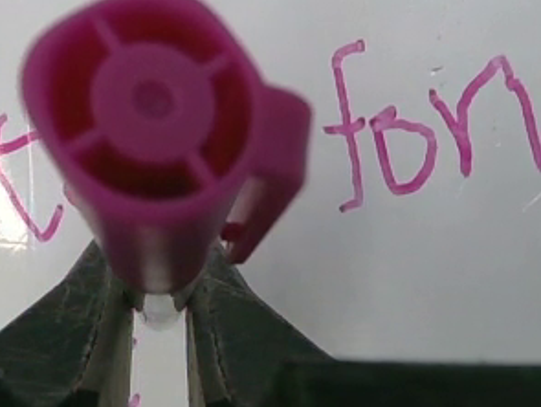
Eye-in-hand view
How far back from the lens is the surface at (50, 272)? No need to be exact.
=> around 22 centimeters
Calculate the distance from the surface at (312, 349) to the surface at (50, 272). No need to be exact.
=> around 15 centimeters
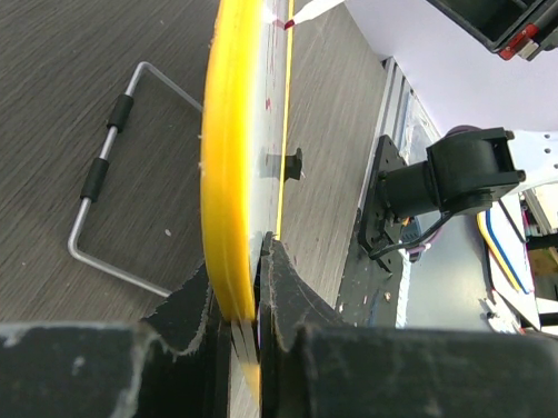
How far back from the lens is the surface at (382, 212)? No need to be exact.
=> around 54 centimeters
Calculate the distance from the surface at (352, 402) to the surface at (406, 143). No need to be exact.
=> around 69 centimeters
